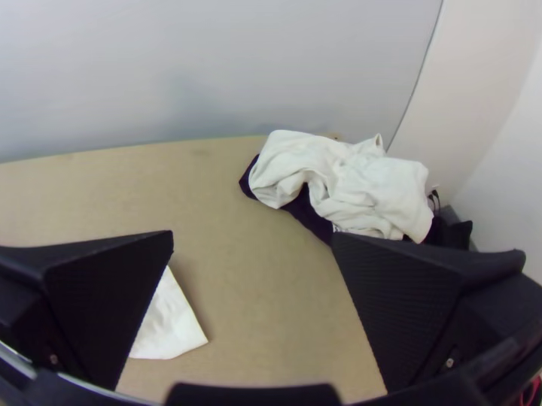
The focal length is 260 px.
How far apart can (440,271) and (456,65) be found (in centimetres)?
87.4

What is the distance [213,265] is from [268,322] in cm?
10.7

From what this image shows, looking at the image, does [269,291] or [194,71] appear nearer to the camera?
[269,291]

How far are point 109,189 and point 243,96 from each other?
12.88 inches

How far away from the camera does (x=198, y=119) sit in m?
0.52

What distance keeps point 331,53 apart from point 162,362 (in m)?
0.62

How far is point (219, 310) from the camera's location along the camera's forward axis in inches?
11.94

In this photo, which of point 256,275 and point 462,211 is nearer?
point 256,275

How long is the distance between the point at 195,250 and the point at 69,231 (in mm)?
219

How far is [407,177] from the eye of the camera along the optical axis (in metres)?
0.33

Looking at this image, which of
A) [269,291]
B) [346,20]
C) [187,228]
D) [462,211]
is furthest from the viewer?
[462,211]

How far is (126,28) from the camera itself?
0.32 metres

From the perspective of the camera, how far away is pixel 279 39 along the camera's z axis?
1.398ft

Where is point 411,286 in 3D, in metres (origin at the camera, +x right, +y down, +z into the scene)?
(0.038, 0.024, 0.060)

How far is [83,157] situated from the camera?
16.69 inches

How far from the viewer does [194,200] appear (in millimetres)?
402

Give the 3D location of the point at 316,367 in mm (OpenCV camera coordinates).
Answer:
(58, 205, 270)

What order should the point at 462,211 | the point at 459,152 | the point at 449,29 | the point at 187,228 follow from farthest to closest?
the point at 462,211
the point at 459,152
the point at 449,29
the point at 187,228

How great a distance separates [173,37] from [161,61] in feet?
0.17

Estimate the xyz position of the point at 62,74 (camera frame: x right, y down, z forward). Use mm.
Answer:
(-401, -235, 330)

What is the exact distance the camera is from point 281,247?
0.37 meters

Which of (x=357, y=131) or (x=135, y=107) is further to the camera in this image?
(x=357, y=131)

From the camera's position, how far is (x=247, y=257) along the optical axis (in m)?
0.35
